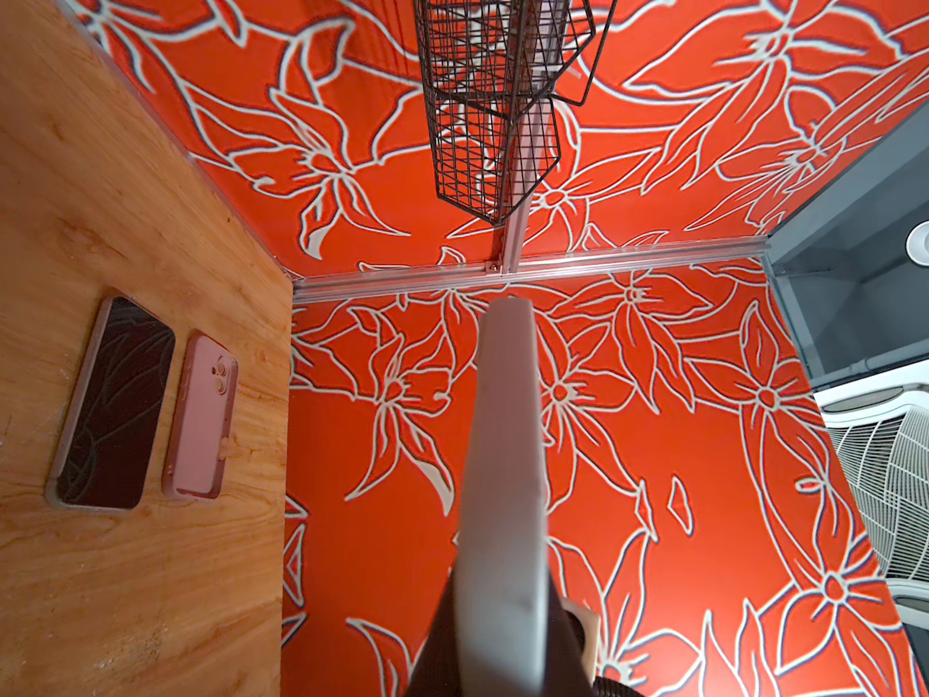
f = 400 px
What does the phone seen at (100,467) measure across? Somewhere near 0.064 meters.
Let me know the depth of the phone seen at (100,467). Estimated at 0.287 meters.
